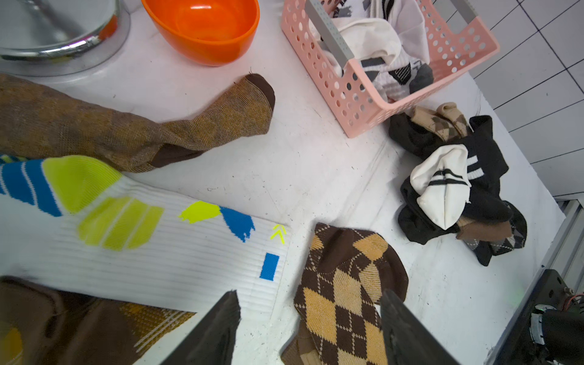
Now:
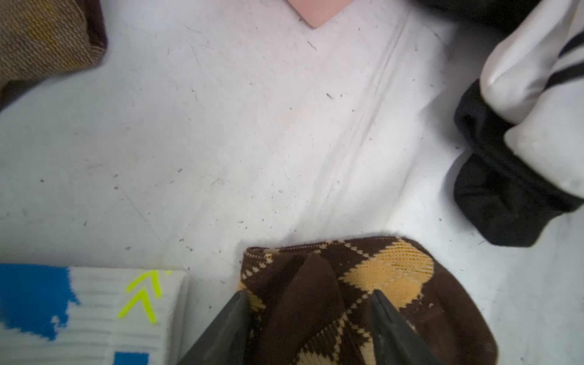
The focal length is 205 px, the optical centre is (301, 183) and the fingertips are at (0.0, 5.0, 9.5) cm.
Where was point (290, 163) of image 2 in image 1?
[335, 192]
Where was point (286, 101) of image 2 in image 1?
[335, 166]
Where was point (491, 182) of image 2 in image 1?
[412, 217]
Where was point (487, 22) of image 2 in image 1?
[415, 154]
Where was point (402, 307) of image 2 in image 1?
[374, 260]
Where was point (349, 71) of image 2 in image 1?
[361, 159]
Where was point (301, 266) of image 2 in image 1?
[341, 233]
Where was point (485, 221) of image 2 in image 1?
[408, 231]
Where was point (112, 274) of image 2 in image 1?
[266, 222]
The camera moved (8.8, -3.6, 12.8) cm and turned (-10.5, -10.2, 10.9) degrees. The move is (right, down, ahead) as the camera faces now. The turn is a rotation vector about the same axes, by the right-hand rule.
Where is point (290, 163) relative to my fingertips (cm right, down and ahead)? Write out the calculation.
In image 1: (335, 192)
Lens distortion: small
Corrected for the turn = (335, 192) rotated by (10.5, 10.2, -10.9) degrees = (372, 143)
Parallax in x = 372 − 290 = 82 px
Pixels from centre = 372 − 301 = 71 px
Depth = (focal length × move right − pixels from centre × move ahead) / parallax = (205 × 8.8 − 71 × 12.8) / 82 = (1804 − 908.8) / 82 = 895.2 / 82 = 10.9 cm
Right of the camera = (x − centre x) × depth / focal length = (290 − 301) × 10.9 / 205 = -0.6 cm
Down from the camera = (y − centre y) × depth / focal length = (163 − 183) × 10.9 / 205 = -1.1 cm
From the fingertips = (right, down, depth) − fingertips = (-0.6, -1.1, 10.9) − (0.0, 5.0, 9.5) = (-0.6, -6.1, 1.4) cm
Would the fingertips close on that exact spot? no
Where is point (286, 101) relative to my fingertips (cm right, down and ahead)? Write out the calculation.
In image 1: (335, 166)
Lens distortion: small
Corrected for the turn = (335, 166) rotated by (10.5, 10.2, -10.9) degrees = (368, 115)
Parallax in x = 368 − 286 = 82 px
Pixels from centre = 368 − 301 = 67 px
Depth = (focal length × move right − pixels from centre × move ahead) / parallax = (205 × 8.8 − 67 × 12.8) / 82 = (1804 − 857.6) / 82 = 946.4 / 82 = 11.5 cm
Right of the camera ≈ -0.8 cm
Down from the camera ≈ -4.3 cm
From the fingertips = (right, down, depth) − fingertips = (-0.8, -4.3, 11.5) − (0.0, 5.0, 9.5) = (-0.8, -9.3, 2.0) cm
Would the fingertips close on that exact spot? no
